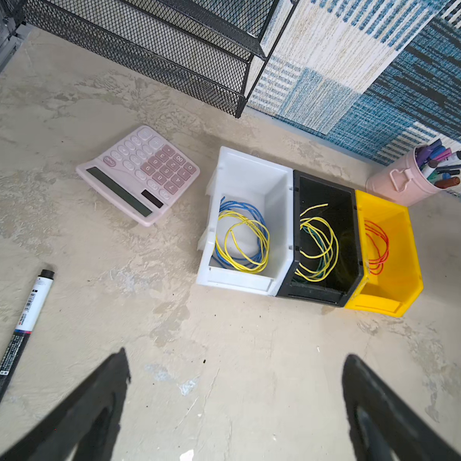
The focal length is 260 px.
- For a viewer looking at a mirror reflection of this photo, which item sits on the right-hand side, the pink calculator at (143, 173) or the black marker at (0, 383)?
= the black marker
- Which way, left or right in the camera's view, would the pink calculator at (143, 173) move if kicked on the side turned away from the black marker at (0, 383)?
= left
